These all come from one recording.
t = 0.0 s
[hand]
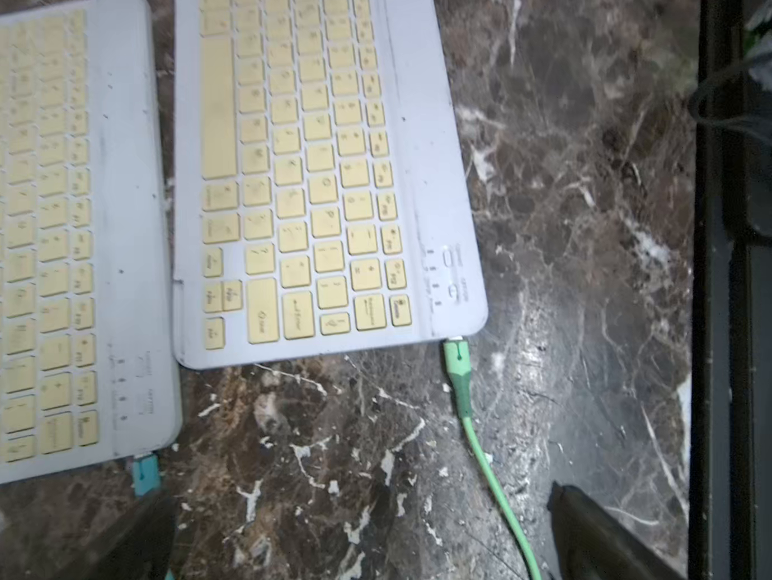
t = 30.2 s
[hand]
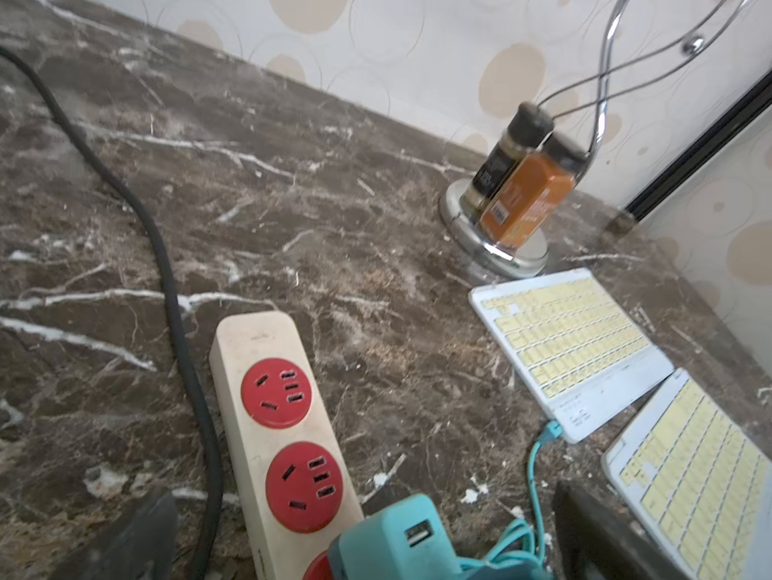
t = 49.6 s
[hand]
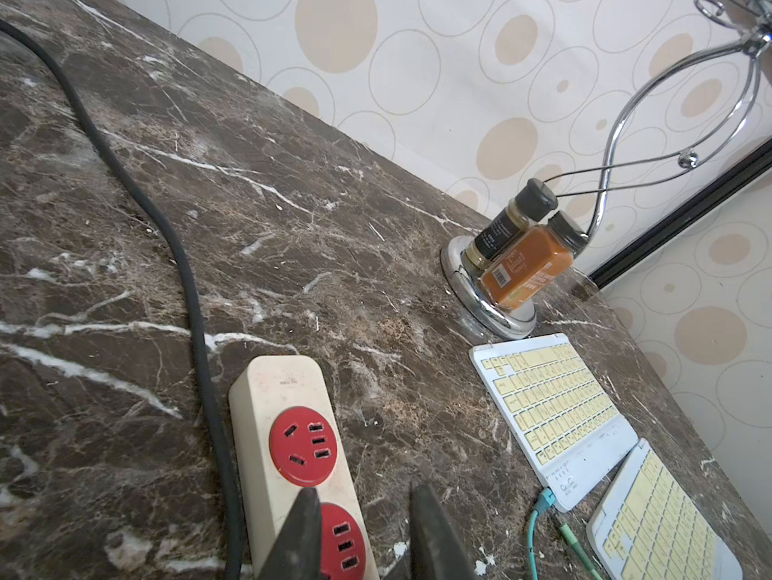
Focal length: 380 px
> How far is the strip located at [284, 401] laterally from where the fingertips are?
Looks like 4 centimeters left.
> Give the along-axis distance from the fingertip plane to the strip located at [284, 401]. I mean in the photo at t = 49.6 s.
9 centimeters more.
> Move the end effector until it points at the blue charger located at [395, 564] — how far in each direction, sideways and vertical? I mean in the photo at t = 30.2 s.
That's 1 centimeter right and 4 centimeters down.
